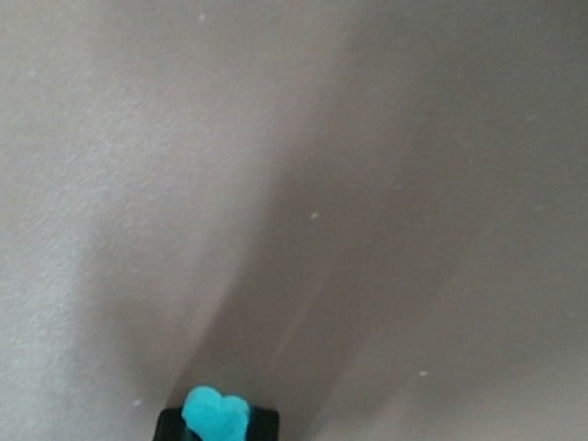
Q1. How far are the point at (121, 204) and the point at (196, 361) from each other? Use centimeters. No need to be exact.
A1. 4 cm.

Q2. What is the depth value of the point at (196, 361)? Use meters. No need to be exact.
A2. 0.16 m.

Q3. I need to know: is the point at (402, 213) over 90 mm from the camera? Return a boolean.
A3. True

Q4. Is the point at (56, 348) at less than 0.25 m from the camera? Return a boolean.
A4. True

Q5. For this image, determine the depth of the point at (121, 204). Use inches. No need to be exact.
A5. 6 in.

